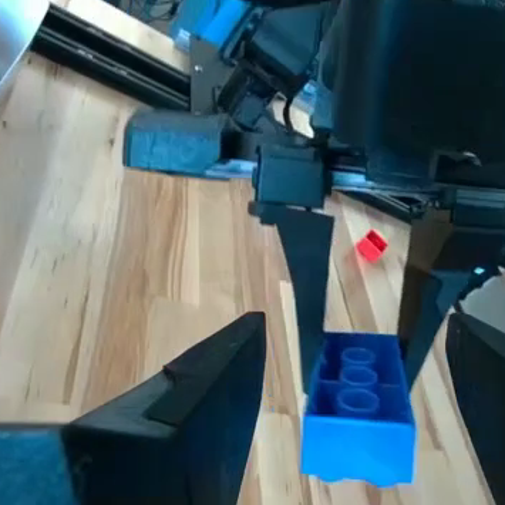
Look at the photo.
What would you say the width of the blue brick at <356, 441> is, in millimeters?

about 32 mm

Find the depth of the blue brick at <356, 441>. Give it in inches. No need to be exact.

about 5 in

